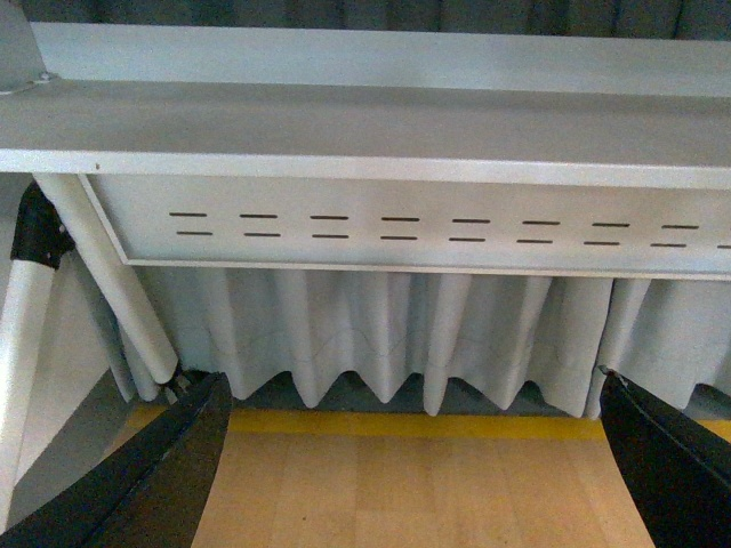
**Question:** How far apart are the white table leg @ [109, 275] and pixel [88, 525] in real space, point to point?
**Answer:** 60.1 cm

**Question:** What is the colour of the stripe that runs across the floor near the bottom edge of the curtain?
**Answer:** Yellow.

**Question:** Tell me how far into the scene the white table leg @ [109, 275] sits, measured from the camera.
**Answer:** 58.2 cm

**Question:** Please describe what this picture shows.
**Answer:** The picture shows a pale grey horizontal surface with a slotted white panel beneath it, in front of a pleated light-coloured curtain and above a wood-toned floor, with dark gripper fingers at the lower left and right.

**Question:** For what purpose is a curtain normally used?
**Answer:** A curtain is normally used to cover or screen off an area, such as a window, from view or light.

